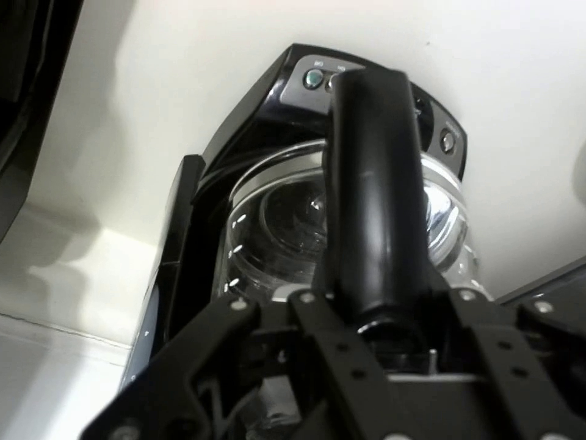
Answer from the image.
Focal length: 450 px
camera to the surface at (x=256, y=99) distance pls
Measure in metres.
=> 0.262 metres
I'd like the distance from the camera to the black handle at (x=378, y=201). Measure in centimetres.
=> 14.4 centimetres
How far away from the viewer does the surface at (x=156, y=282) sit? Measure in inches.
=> 10.5 inches
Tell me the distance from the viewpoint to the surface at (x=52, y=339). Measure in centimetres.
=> 35.0 centimetres
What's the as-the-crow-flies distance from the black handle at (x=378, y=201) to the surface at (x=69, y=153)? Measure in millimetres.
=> 280 millimetres
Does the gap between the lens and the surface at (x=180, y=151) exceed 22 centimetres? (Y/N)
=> Y
